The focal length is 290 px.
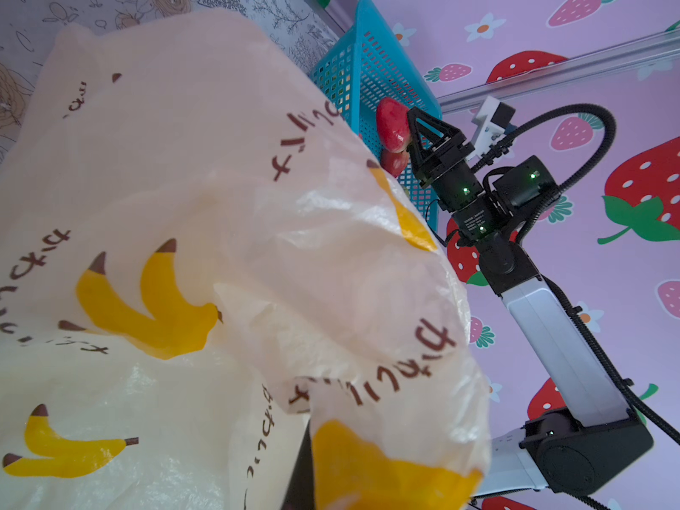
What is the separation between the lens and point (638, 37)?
1.881 ft

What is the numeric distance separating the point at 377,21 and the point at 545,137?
508 mm

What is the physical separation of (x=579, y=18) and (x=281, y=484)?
0.755 metres

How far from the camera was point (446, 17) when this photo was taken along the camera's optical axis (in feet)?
1.694

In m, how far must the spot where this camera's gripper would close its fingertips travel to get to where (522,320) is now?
0.399

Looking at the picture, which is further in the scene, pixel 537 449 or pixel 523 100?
pixel 523 100

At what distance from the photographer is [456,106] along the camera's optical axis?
75.7 cm

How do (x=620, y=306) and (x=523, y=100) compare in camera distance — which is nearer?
(x=620, y=306)

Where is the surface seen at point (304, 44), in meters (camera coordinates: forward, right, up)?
(0.413, -0.053, 0.278)

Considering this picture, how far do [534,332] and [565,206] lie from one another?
1.296 ft

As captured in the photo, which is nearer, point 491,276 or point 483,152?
point 491,276

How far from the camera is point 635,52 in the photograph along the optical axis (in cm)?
58.3

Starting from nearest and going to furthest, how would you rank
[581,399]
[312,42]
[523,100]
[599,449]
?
[599,449] < [581,399] < [312,42] < [523,100]

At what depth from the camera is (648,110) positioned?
58.7cm

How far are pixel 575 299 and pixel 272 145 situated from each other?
77.4cm

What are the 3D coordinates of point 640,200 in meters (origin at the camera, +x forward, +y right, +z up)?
(0.590, 0.579, 0.098)

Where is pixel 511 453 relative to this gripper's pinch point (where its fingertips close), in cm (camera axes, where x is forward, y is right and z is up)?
(31.4, 24.8, -20.8)

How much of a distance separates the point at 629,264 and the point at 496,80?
0.457 metres

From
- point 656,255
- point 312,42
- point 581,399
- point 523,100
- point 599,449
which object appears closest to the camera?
point 599,449

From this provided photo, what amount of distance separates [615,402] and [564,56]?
61.2 centimetres

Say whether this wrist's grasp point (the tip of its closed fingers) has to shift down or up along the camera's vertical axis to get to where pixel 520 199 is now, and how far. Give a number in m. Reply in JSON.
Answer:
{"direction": "up", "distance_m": 0.124}

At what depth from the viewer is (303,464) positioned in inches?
2.73

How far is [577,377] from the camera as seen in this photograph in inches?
14.57

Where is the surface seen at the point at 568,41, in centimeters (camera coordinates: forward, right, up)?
(57.8, 42.7, 37.4)

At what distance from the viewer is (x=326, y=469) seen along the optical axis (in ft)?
0.226

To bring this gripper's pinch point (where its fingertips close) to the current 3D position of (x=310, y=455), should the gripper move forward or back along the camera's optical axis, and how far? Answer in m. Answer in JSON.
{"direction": "back", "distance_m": 0.018}

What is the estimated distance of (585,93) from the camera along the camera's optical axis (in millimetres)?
637
